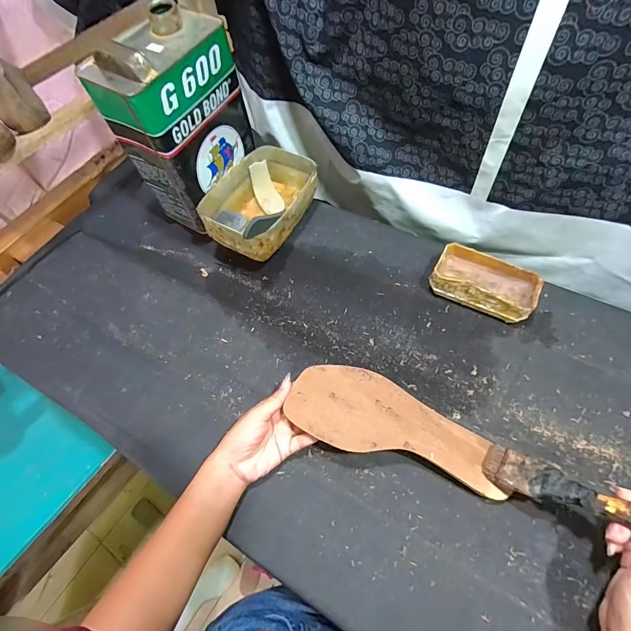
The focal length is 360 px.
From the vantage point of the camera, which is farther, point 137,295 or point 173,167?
point 137,295

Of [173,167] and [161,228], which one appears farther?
[161,228]

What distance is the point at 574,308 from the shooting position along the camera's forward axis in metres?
0.48

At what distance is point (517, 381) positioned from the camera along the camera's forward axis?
18.04 inches

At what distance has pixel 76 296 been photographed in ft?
1.80

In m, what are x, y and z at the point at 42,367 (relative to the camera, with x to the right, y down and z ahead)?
(-0.370, 0.070, 0.489)

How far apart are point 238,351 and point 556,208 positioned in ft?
1.87

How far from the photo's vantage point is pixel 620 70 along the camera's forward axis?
17.08 inches

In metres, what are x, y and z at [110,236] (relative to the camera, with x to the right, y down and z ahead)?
(-0.357, -0.137, 0.621)

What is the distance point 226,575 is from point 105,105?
3.937 feet

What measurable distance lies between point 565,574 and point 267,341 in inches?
15.25

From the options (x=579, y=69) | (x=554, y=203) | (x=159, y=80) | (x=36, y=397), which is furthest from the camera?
(x=36, y=397)

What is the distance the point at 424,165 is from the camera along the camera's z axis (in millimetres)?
667

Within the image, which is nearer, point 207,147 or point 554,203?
point 207,147

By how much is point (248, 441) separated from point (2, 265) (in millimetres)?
556

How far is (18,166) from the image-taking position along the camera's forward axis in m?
0.86

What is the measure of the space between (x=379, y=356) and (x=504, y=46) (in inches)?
16.96

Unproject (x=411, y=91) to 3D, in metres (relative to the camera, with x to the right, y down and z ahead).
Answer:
(0.150, -0.352, 0.563)

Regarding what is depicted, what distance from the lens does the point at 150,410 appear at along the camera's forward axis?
0.45m

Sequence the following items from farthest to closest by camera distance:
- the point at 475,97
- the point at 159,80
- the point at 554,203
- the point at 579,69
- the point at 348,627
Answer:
the point at 554,203 > the point at 475,97 > the point at 579,69 > the point at 159,80 > the point at 348,627

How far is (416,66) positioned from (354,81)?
0.417 ft

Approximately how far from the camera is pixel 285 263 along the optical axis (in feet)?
1.88

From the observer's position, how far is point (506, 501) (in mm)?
377
